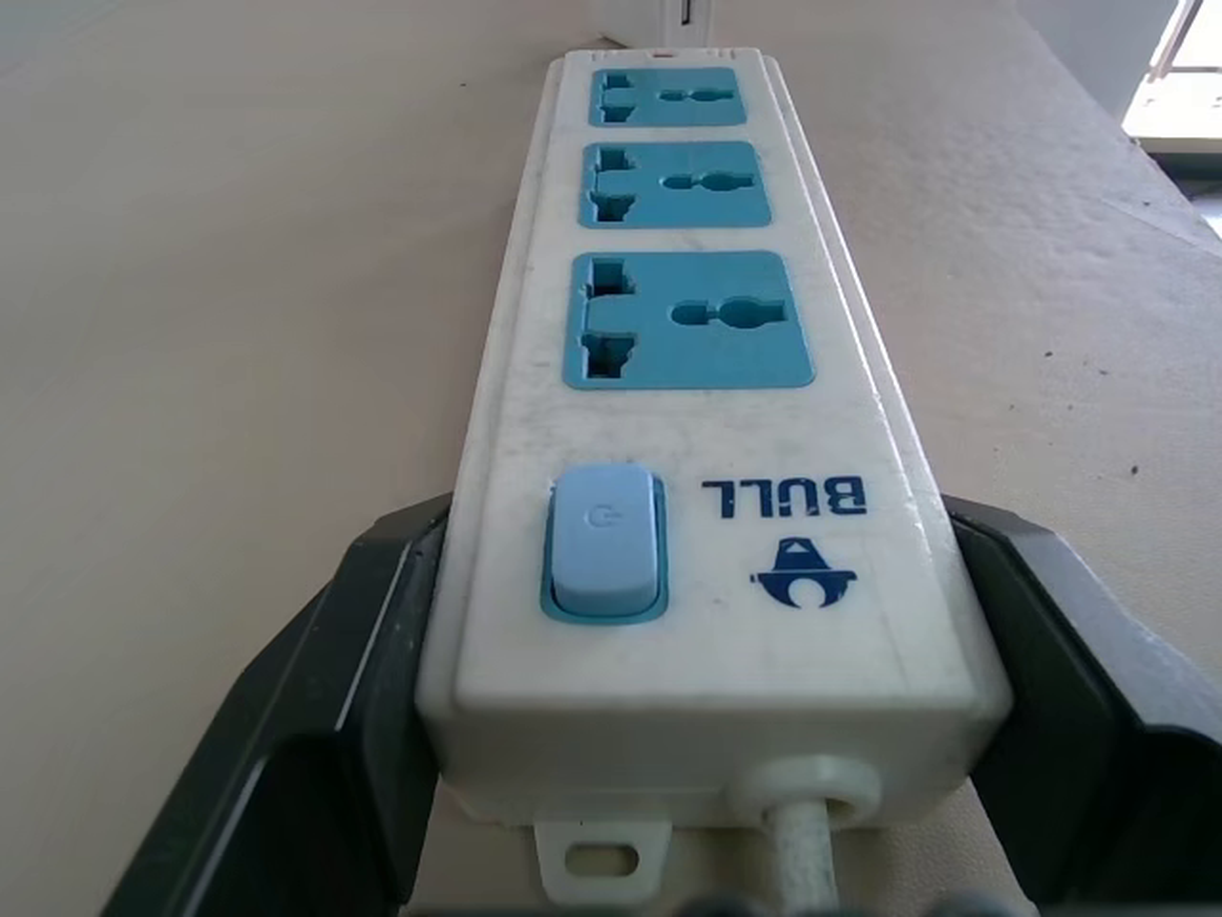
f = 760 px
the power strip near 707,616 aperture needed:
5.9 cm
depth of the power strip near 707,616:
7.4 cm
